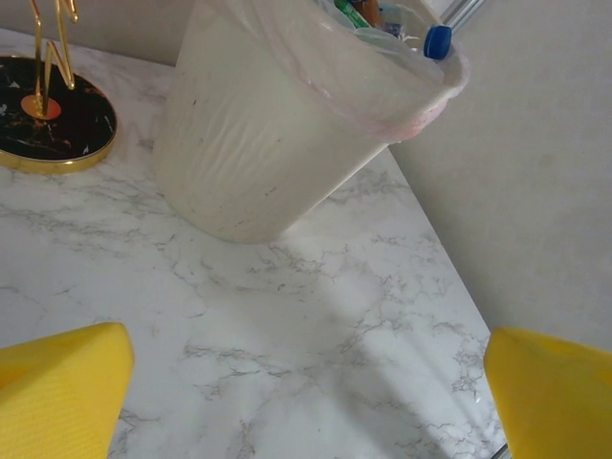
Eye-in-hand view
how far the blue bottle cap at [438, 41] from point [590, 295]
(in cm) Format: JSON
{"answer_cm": 51.8}

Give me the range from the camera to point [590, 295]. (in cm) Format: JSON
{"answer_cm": 62.5}

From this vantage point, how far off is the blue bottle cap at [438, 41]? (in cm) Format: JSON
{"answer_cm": 38.8}

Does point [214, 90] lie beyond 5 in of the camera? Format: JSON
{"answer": true}

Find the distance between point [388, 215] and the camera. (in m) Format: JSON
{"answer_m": 0.709}

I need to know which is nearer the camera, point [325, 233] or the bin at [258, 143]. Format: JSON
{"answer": "bin at [258, 143]"}

